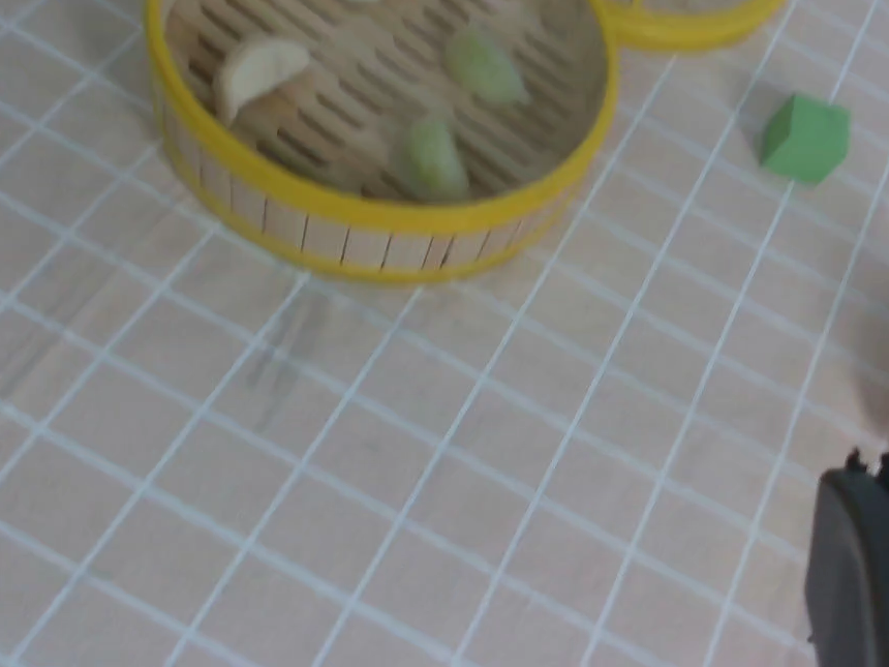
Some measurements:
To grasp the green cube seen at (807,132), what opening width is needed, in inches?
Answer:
My estimate is 2 inches.
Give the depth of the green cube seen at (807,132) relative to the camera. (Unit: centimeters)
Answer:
Its depth is about 52 centimeters.
